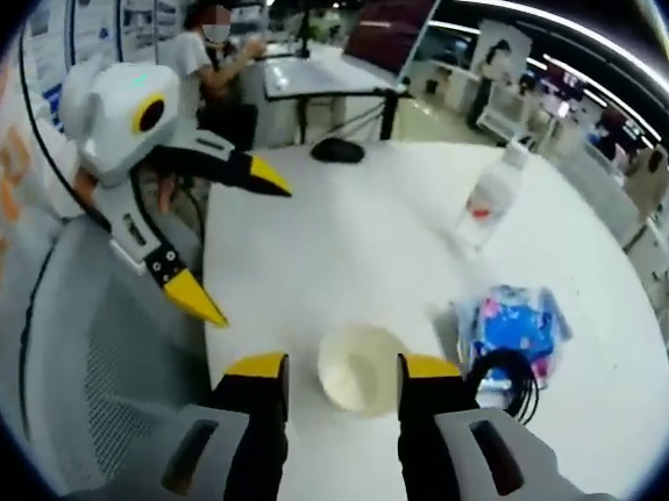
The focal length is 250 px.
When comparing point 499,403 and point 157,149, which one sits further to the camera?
point 499,403

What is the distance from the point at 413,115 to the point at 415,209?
3.121m

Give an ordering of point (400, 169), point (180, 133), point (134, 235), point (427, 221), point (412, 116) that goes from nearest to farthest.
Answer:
point (134, 235)
point (180, 133)
point (427, 221)
point (400, 169)
point (412, 116)

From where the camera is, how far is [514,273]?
316mm

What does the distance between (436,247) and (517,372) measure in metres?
0.210

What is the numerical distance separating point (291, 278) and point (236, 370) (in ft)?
0.671

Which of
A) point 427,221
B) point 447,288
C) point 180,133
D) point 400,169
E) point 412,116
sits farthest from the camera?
point 412,116

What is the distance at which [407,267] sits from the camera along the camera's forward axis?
30.9cm

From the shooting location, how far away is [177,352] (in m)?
0.215

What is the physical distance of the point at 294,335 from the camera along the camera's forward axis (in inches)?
9.55

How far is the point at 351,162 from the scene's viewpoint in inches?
17.64

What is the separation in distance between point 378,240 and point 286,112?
1.513 meters

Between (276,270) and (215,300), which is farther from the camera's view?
(276,270)

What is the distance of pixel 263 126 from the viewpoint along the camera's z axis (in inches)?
58.01

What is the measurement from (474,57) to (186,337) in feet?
16.743

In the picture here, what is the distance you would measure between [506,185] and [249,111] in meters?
1.453

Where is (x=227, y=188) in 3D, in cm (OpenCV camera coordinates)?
(-18.0, -10.3, 37.8)

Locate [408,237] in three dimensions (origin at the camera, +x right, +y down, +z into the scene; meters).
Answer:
(0.107, -0.018, 0.344)

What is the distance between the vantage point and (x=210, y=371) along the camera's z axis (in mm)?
205

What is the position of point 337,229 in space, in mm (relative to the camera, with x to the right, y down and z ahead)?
(5, -29, 341)

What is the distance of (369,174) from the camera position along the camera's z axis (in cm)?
43.5

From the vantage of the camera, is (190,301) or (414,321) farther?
(414,321)

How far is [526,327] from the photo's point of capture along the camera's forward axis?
22.8 cm
